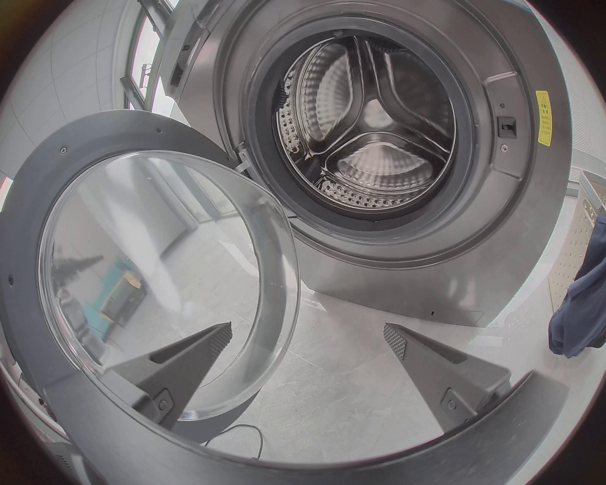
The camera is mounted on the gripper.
**For this image, determine the depth of the point at (393, 315).
A. 0.291 meters
B. 0.425 meters**
B.

**Is the point at (411, 281) more than 0.7 meters from where the picture was taken?
A. Yes
B. No**
B.

**Depth to the point at (393, 363), please.
A. 0.332 meters
B. 0.715 meters
C. 1.540 meters**
A.

**the depth at the point at (400, 280)?
A. 0.189 meters
B. 0.468 meters
C. 0.736 meters
D. 0.297 meters**
D.

**Pick the nearer of the point at (304, 335) and the point at (244, 141).
A. the point at (244, 141)
B. the point at (304, 335)**
A.

**depth of the point at (294, 204)
A. 0.311 meters
B. 0.190 meters
C. 0.116 meters**
A.

**Using depth, how far is the point at (244, 141) from the point at (411, 281)?
A. 0.656 meters
B. 0.394 meters**
B.

